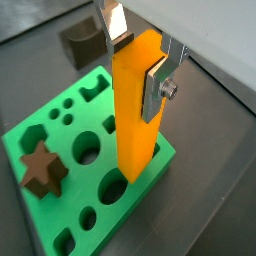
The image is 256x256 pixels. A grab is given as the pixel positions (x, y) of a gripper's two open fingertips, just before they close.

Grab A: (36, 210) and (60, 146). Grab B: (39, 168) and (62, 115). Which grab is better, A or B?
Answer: A

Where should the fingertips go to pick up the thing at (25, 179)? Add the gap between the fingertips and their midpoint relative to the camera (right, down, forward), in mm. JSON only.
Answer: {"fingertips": [[24, 201], [62, 151]], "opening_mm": 73, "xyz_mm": [-124, 53, 240]}

